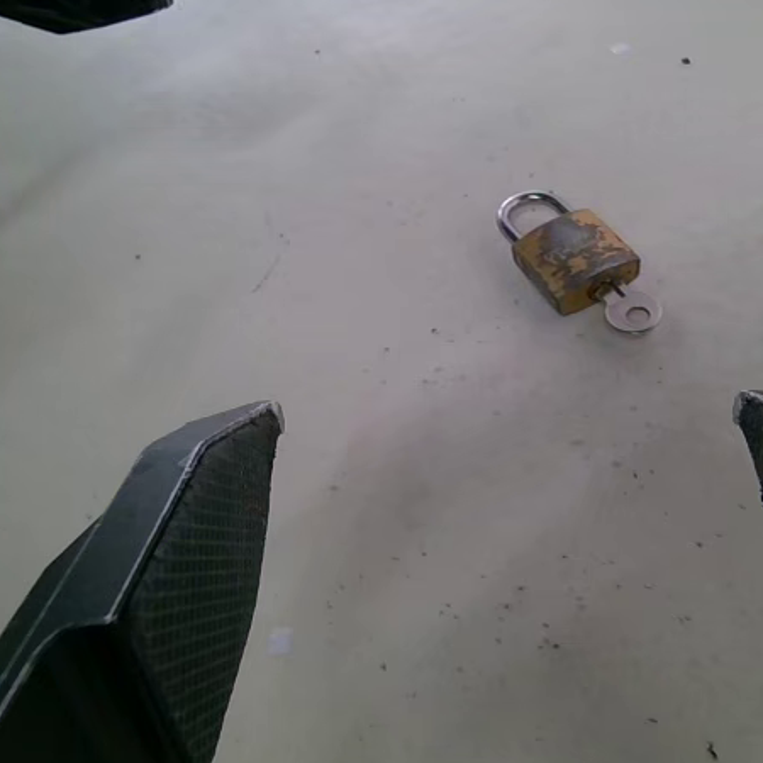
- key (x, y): (628, 307)
